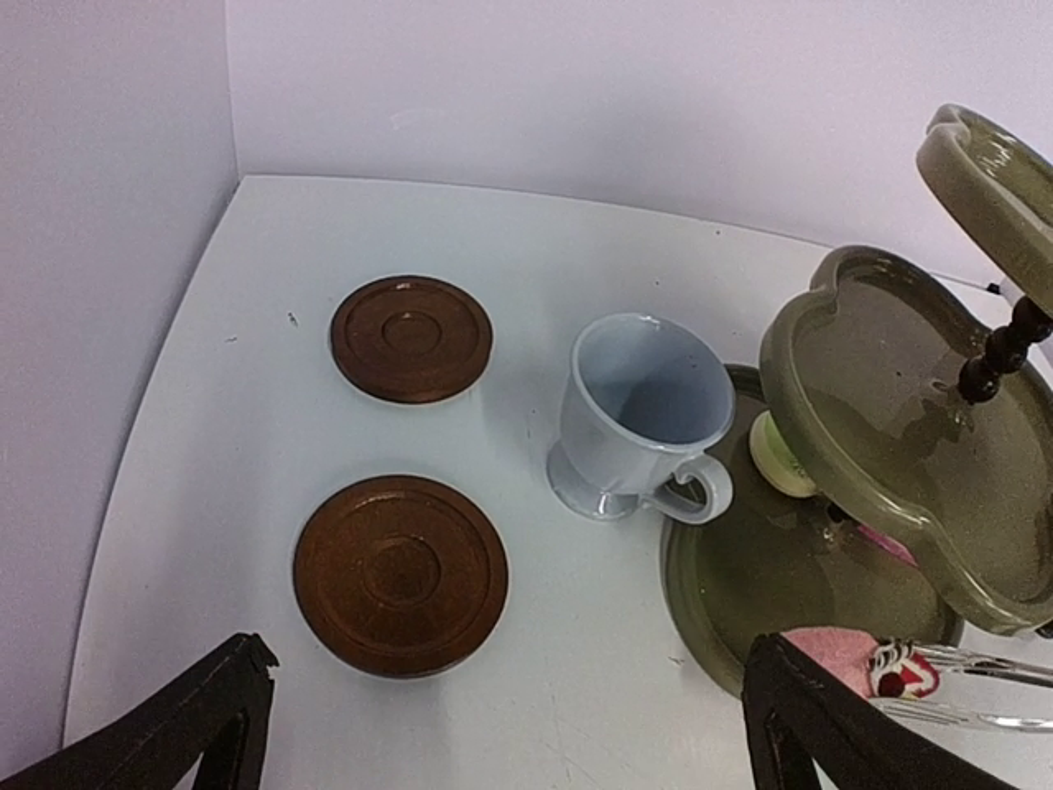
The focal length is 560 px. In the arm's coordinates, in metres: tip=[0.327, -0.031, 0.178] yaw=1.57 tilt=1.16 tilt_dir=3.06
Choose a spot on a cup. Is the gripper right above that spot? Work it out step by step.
Cup: pixel (649, 402)
Spot straight below the gripper: (438, 741)
Error right in the picture ~ 0.106 m
Error up in the picture ~ 0.179 m
Picture right, in the arm's axes = (cos(yaw), sin(yaw)) = (cos(1.57), sin(1.57)) = (0.001, 1.000)
Picture up, in the arm's axes = (-sin(yaw), cos(yaw)) = (-1.000, 0.001)
Move = error right * picture right + error up * picture up = 0.106 * (0.001, 1.000) + 0.179 * (-1.000, 0.001) = (-0.179, 0.106) m
Target = tip + move = (0.327, -0.031) + (-0.179, 0.106) = (0.148, 0.075) m
Length of the move = sqrt((-0.179)**2 + 0.106**2) = 0.208 m
Lined up (within 0.02 m)? 0.208 >= 0.02, so no
